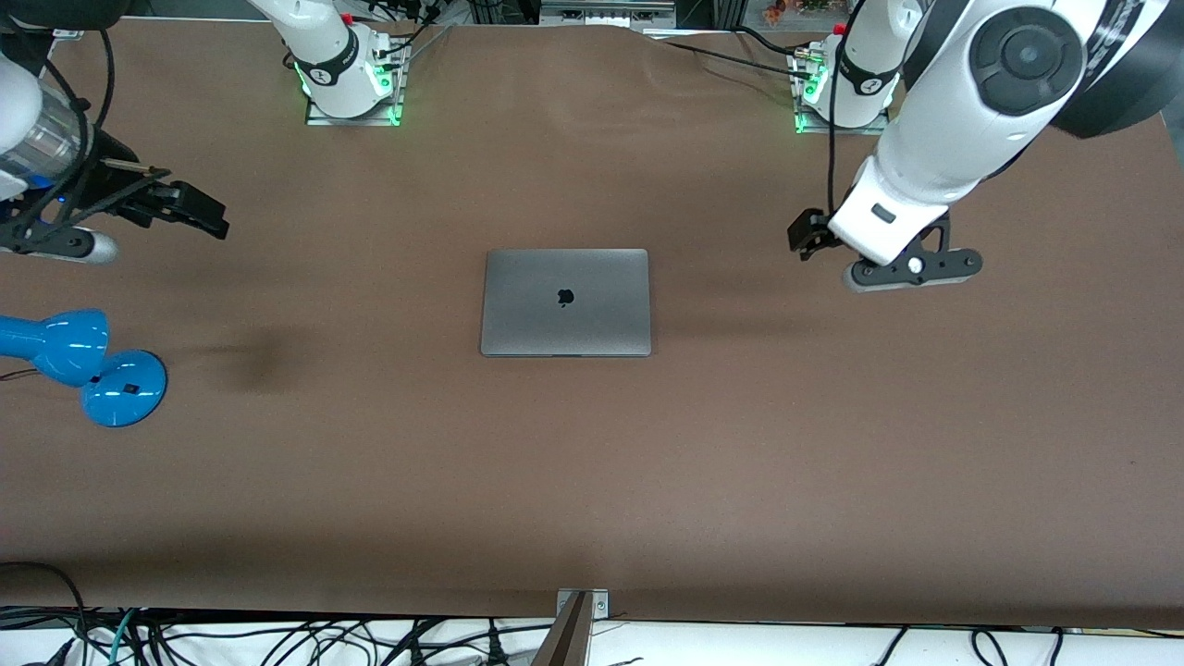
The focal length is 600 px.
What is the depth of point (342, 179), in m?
1.210
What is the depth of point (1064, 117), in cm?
46.0
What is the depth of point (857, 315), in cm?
111.6
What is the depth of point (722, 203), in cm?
119.0
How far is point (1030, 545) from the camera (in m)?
0.992
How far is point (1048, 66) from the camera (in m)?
0.376
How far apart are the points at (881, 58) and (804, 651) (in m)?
1.022
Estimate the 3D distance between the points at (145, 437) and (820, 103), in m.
1.417
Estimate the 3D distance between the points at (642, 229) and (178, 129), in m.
0.980
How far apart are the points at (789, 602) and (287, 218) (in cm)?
114.4
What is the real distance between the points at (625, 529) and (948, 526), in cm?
53.7
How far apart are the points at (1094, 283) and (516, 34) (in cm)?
126.0
